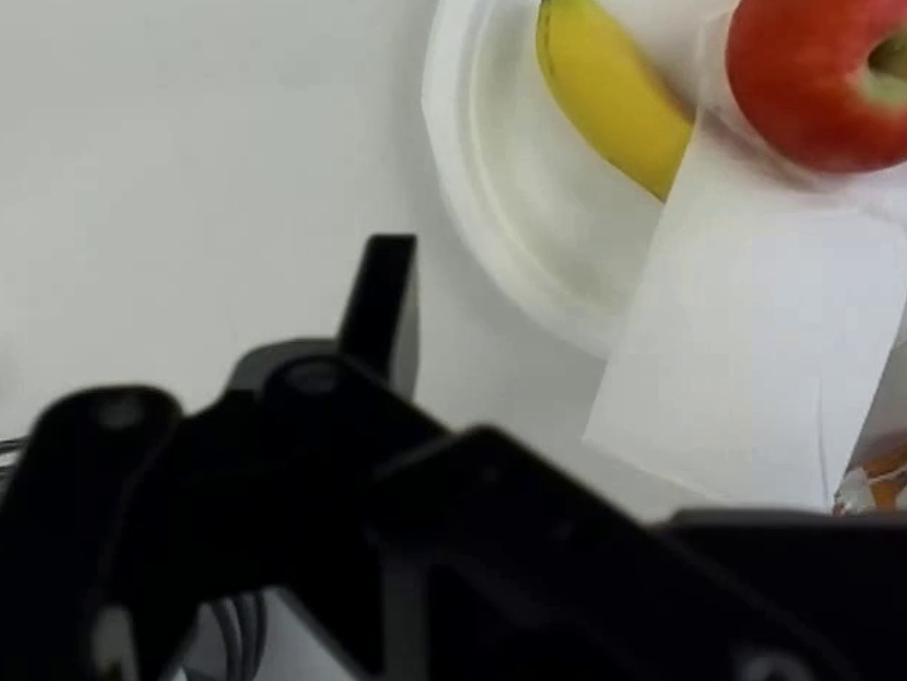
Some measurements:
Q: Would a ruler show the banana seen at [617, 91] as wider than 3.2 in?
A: No.
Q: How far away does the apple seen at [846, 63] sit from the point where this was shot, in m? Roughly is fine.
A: 0.32
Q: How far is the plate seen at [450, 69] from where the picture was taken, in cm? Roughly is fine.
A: 38
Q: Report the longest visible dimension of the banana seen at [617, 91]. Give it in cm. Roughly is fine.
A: 7
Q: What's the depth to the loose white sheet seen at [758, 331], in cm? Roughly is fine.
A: 34
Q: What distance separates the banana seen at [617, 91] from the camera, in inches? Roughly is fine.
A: 14
